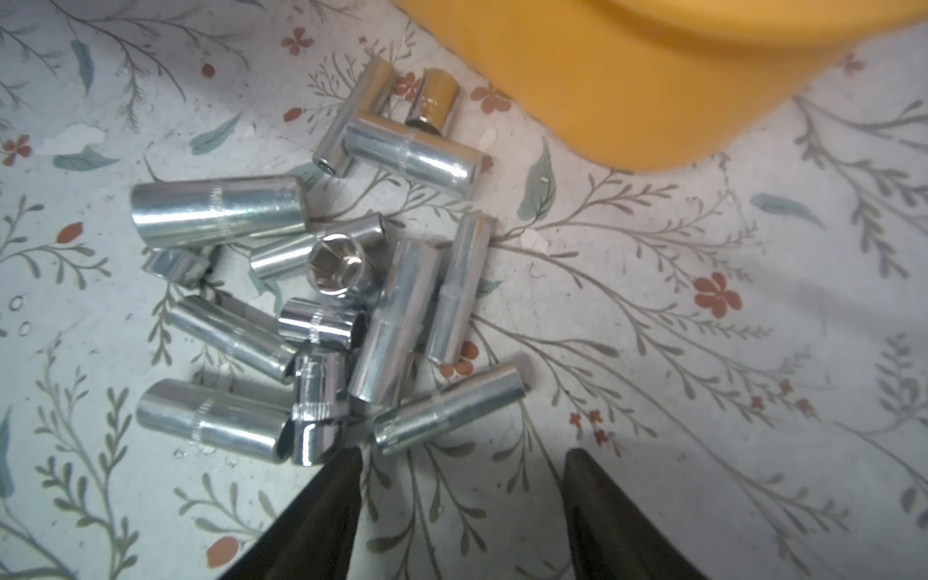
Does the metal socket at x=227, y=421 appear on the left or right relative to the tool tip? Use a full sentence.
Relative to the end effector, the metal socket at x=227, y=421 falls on the left.
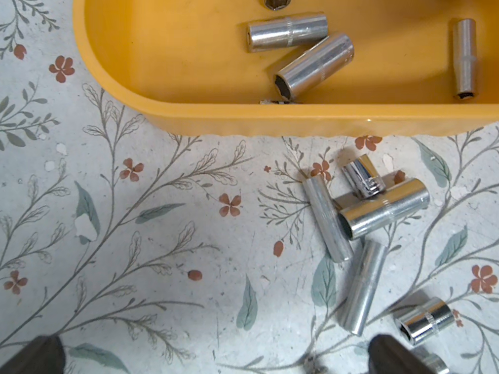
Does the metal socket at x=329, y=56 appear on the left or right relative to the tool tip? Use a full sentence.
Relative to the end effector, the metal socket at x=329, y=56 falls on the right.
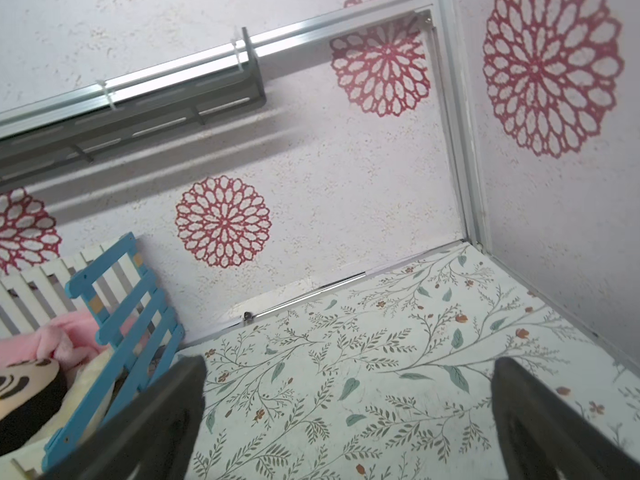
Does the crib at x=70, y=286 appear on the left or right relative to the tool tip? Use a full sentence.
Relative to the end effector, the crib at x=70, y=286 falls on the left.
